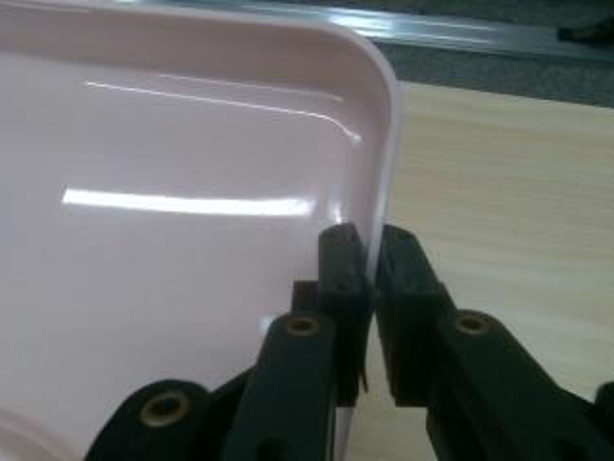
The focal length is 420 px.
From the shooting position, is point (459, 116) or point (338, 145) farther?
point (459, 116)

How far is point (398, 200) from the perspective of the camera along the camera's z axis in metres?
0.250

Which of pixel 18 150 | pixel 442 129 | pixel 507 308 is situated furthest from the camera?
pixel 442 129

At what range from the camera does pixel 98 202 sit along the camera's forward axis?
185 mm

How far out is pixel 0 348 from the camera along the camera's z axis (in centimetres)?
18.0

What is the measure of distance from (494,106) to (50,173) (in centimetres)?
25.2

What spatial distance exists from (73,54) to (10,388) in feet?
0.467

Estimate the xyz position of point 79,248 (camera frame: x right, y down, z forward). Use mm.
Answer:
(-98, 8, 184)

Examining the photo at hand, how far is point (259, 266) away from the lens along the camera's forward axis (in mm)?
170

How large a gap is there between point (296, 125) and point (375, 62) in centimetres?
5.7

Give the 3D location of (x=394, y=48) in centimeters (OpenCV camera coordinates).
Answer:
(21.5, -44.3, 100.7)

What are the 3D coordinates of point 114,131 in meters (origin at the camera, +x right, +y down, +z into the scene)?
(-0.084, -0.043, 0.185)

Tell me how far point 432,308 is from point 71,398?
0.524 feet

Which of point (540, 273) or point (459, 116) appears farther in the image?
point (459, 116)

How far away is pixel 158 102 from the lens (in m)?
0.181

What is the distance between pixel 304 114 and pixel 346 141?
2.1 centimetres

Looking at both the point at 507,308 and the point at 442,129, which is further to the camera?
the point at 442,129

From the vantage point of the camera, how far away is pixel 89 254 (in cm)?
18.3

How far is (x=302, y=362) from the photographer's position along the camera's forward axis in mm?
61

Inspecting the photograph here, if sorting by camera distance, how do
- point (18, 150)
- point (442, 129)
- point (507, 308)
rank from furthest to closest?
point (442, 129) > point (507, 308) > point (18, 150)

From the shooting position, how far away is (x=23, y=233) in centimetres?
18.9

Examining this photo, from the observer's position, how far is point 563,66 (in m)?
0.946

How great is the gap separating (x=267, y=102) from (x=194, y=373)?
11.3 centimetres
